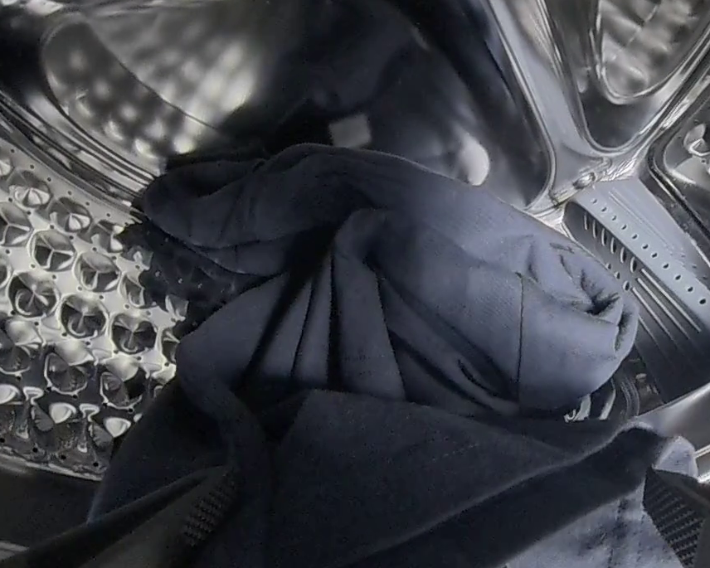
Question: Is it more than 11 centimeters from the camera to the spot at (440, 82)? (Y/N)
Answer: Y.

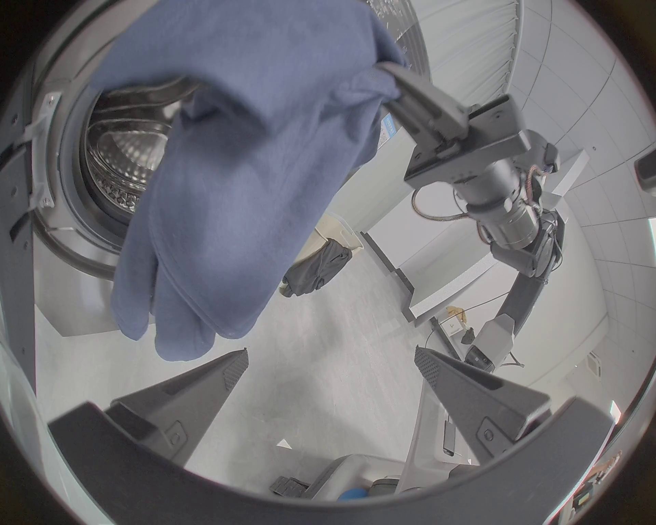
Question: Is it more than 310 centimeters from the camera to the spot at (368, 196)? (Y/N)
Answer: N.

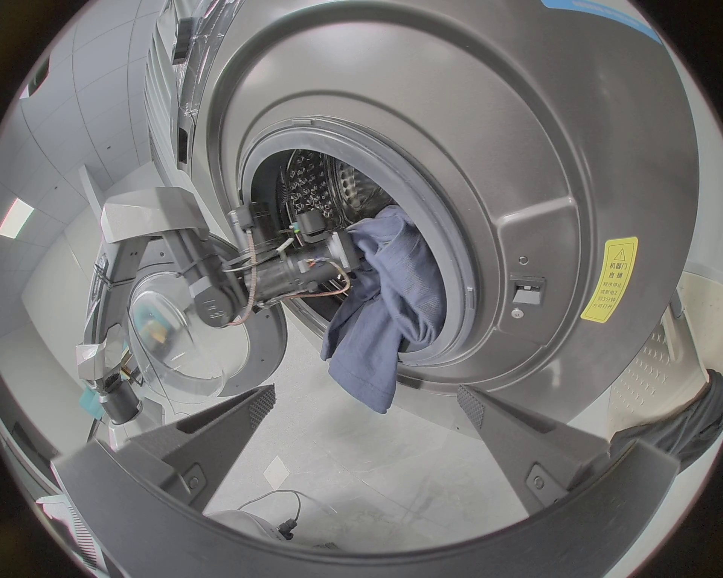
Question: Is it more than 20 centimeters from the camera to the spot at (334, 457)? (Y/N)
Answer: Y.

